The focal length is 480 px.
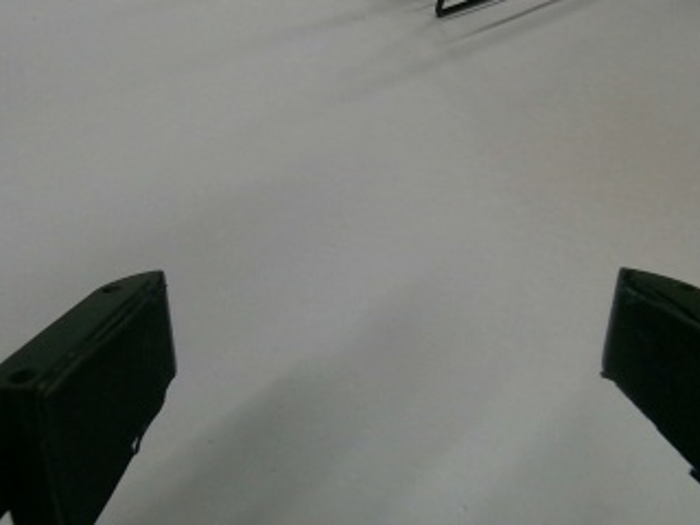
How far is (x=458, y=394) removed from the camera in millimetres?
152

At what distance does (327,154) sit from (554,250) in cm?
10.6

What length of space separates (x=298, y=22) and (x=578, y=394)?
0.247 m

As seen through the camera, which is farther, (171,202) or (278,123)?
(278,123)

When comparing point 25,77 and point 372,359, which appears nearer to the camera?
point 372,359

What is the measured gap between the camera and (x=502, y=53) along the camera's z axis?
0.963ft

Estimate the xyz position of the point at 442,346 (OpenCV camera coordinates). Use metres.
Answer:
(0.032, 0.029, 0.162)

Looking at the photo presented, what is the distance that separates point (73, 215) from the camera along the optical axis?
0.172 metres

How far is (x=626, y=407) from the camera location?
0.159 m

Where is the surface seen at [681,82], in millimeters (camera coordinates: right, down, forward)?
(211, -115, 305)

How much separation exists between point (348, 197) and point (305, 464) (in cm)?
10.7

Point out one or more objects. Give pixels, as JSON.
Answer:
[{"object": "rack", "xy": [471, 5]}]

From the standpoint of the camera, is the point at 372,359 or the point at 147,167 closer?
the point at 372,359

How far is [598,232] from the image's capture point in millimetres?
208

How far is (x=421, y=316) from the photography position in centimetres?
16.9

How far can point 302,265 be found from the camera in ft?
0.571

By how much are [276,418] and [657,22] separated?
0.401 m

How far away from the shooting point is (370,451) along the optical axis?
0.138 metres
